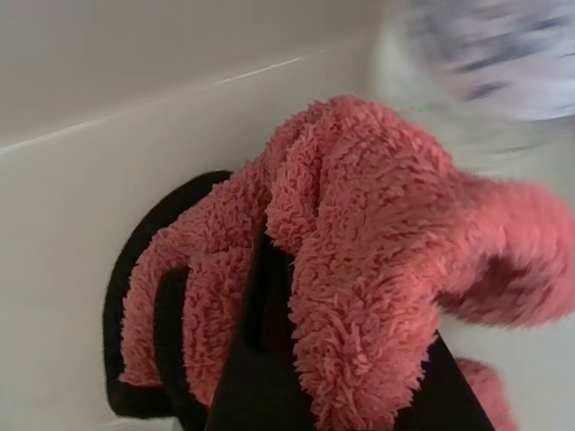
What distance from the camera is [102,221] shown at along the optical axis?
165mm

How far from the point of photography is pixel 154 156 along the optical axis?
173 mm

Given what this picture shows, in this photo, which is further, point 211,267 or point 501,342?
point 501,342

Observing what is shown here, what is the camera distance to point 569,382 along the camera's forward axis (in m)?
0.149

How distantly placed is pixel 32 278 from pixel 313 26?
5.37 inches

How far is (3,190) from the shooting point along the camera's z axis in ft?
0.546

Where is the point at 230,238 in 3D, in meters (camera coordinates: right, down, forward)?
(-0.014, 0.006, 0.112)

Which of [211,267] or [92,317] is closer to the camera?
[211,267]

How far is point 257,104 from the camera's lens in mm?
178

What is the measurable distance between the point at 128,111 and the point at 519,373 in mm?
170

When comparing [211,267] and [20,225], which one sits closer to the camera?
[211,267]

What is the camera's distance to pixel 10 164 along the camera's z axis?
170mm

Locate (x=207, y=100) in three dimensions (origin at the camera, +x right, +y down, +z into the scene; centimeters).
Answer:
(-3.2, -4.5, 17.9)

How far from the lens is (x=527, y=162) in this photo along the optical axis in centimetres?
16.2

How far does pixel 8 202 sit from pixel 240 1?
110mm

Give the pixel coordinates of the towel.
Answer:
[360, 257]

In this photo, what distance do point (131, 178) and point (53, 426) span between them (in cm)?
8.9

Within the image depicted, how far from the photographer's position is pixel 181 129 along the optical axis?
176 mm
